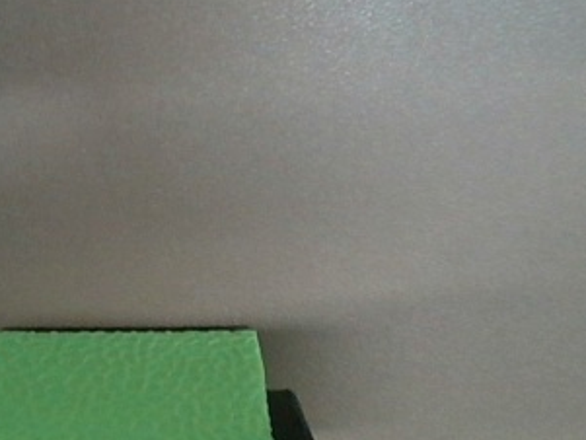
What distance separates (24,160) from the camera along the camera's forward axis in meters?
0.16

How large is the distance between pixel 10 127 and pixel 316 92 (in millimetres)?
66

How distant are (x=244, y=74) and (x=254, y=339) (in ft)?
0.19

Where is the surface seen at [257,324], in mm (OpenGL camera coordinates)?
(-9, -24, -178)

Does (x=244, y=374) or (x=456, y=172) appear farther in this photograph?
(x=456, y=172)

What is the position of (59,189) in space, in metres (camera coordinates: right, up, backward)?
(-0.051, 0.006, -0.160)

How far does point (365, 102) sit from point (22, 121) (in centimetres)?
7.4

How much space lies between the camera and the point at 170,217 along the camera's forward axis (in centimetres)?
16.7

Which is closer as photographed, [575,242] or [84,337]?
[84,337]

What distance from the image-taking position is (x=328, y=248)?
6.91 inches

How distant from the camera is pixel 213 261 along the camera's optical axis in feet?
0.56

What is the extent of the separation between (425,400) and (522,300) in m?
0.03

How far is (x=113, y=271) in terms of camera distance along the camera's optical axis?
0.17 metres

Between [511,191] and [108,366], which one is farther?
[511,191]

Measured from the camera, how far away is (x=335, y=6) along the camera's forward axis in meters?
0.16

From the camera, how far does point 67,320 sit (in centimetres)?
17.0

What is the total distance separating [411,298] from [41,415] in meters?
0.09

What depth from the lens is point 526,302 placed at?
18.9cm

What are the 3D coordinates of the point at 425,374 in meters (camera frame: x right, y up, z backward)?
(0.030, -0.036, -0.190)

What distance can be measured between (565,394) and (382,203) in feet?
0.22

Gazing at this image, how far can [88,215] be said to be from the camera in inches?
6.42
